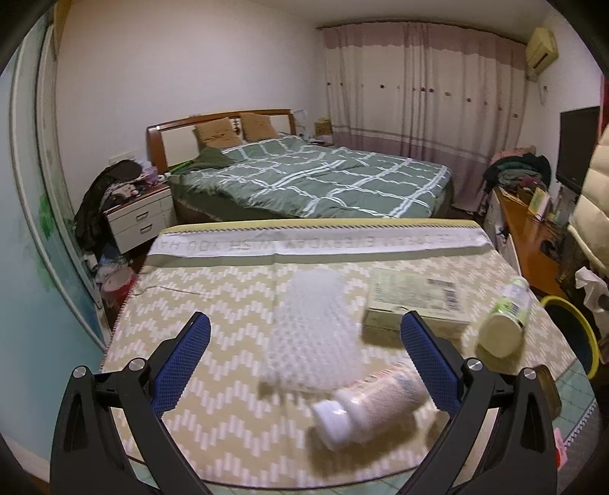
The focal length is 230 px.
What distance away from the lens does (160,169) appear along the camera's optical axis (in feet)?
5.85

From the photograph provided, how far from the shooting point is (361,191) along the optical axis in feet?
3.74

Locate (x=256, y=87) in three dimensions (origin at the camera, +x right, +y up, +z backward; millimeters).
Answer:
(-556, 1985, -2299)

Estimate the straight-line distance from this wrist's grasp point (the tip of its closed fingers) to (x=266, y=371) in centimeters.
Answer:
10.4

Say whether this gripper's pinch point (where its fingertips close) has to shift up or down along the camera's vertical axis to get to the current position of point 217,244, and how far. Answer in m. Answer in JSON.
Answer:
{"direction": "up", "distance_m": 0.045}

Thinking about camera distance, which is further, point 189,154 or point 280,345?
point 189,154

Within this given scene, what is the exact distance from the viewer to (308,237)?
37.4cm

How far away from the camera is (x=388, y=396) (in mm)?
127

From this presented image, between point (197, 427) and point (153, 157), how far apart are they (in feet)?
7.36

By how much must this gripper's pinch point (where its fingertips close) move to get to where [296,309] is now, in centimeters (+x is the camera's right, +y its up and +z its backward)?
(-0.6, -2.6, -10.7)

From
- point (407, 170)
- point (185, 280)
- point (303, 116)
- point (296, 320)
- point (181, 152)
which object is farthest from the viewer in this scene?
point (303, 116)

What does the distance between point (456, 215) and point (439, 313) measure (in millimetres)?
2781

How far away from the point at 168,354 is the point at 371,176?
1.52 meters

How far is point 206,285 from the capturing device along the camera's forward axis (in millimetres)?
292

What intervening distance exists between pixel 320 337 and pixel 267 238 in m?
0.21

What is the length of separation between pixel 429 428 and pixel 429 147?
3.13 m

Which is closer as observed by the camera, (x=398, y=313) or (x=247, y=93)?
(x=398, y=313)

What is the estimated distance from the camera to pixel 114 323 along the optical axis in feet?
3.44

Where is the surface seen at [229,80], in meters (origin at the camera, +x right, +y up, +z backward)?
(-0.809, 1.907, -2.010)

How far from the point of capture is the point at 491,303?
0.810ft

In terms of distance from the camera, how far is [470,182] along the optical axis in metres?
2.25

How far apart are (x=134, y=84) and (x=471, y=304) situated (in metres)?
2.57

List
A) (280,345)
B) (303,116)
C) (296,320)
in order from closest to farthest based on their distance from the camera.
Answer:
(280,345) → (296,320) → (303,116)

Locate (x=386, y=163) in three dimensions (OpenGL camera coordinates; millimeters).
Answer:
(702, 720, -1757)

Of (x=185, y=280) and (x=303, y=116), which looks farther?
(x=303, y=116)

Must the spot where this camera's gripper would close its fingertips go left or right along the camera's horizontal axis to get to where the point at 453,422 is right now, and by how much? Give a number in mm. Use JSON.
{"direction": "right", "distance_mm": 41}

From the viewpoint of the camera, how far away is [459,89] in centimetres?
183.7
